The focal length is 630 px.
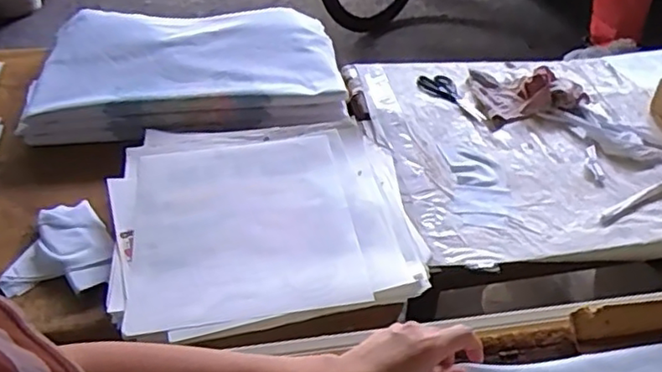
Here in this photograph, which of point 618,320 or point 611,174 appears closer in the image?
point 618,320

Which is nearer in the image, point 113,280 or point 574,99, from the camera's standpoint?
point 113,280

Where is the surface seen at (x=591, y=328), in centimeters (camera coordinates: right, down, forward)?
(25.8, 14.1, 62.4)

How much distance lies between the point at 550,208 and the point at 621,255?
0.14 metres

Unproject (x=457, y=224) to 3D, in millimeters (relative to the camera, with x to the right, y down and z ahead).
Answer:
(213, 65, 1054)

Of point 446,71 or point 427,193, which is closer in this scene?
point 427,193

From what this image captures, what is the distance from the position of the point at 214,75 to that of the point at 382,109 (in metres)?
0.35

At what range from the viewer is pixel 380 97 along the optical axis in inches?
52.21

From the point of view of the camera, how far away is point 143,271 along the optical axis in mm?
847

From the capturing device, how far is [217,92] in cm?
114.5

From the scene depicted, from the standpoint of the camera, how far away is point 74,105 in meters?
1.09

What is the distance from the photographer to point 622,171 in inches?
45.39

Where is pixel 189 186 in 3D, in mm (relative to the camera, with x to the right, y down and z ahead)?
(-217, 1, 969)

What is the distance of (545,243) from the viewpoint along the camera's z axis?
1.02 metres

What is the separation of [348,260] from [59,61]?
2.323 ft

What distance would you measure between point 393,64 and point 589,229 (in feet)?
2.02

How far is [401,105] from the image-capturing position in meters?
1.32

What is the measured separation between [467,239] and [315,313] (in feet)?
1.13

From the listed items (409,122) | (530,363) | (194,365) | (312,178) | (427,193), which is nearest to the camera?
(194,365)

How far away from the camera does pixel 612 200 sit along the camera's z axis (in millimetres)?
1103

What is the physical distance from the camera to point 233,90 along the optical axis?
1142 millimetres

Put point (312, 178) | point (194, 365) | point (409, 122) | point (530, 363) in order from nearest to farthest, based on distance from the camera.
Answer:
1. point (194, 365)
2. point (530, 363)
3. point (312, 178)
4. point (409, 122)

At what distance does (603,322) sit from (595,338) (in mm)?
19
